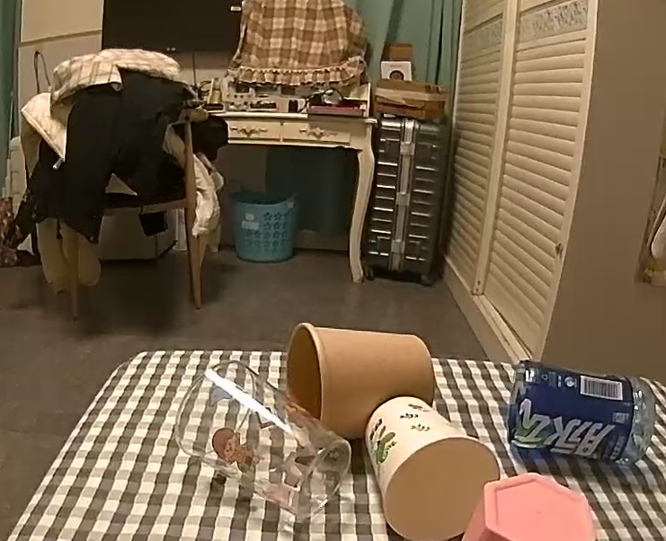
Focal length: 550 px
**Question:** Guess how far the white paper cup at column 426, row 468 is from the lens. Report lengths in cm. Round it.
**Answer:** 28 cm

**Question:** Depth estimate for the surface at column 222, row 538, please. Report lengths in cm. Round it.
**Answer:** 28 cm

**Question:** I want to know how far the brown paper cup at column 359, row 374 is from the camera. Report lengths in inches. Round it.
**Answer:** 14 in

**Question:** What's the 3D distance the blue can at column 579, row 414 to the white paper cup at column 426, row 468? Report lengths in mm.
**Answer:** 147 mm

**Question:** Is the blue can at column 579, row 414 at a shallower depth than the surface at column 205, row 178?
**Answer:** yes

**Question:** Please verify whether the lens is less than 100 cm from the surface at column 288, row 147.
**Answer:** no

